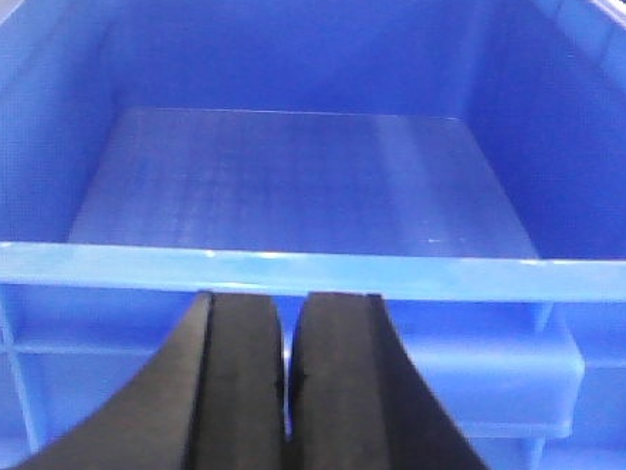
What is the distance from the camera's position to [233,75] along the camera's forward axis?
1.870ft

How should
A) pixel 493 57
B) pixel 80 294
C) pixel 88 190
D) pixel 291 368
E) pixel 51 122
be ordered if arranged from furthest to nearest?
1. pixel 493 57
2. pixel 88 190
3. pixel 51 122
4. pixel 80 294
5. pixel 291 368

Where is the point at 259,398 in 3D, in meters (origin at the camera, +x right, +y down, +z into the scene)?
(-0.007, 0.021, 0.091)

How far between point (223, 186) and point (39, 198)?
151 mm

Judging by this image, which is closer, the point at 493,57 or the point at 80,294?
the point at 80,294

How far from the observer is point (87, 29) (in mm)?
457

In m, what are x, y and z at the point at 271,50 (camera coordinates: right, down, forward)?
(-0.033, -0.150, 0.559)

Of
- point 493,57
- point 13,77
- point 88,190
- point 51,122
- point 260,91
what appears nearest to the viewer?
point 13,77

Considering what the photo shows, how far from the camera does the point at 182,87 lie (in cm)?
57.2

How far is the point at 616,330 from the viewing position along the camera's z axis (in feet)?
0.649

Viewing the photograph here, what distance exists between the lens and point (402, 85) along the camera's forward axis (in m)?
0.583

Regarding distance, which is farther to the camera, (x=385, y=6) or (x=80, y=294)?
(x=385, y=6)

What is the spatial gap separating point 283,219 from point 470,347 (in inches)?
11.27

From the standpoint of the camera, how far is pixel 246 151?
1.752ft

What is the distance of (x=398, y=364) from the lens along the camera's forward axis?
3.90 inches

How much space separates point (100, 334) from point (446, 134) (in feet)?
1.420

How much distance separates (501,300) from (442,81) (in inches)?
16.91

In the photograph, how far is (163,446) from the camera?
75 millimetres

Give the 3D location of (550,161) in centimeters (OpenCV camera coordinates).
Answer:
(14.1, -4.5, 43.0)

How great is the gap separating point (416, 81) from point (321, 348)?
50.8 cm

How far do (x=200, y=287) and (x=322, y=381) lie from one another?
8.8 centimetres

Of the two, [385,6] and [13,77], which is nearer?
[13,77]

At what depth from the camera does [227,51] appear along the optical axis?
0.557m
